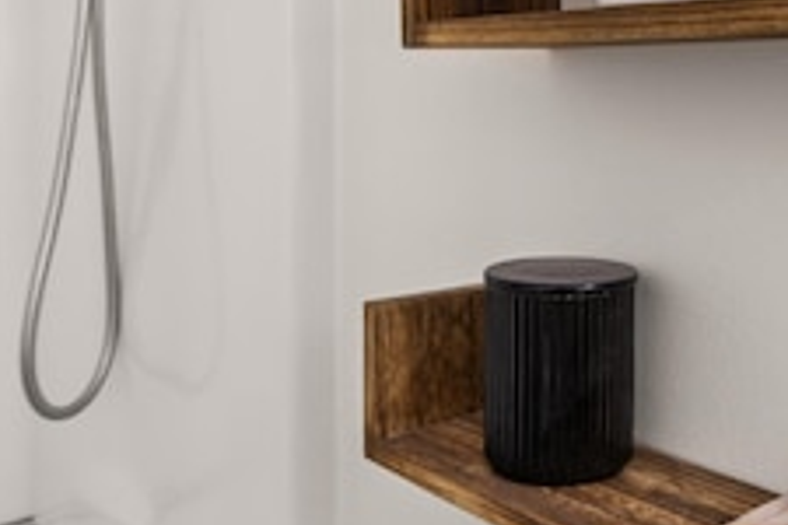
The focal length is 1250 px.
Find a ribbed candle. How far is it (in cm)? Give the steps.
Pixel: (558, 369)
Opposite edges: (555, 484), (565, 257)
Span in pixels = √((565 − 555)² + (484 − 257)²) = 227 px
Physical span ≈ 12.3 cm
Depth = focal length × physical span / span in pixels = 1250 × 12.3 / 227 = 67.7 cm
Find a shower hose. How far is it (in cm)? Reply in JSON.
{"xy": [78, 85], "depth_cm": 108.0}
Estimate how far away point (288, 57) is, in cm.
95.7
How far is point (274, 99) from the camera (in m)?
0.968
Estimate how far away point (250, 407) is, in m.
1.001
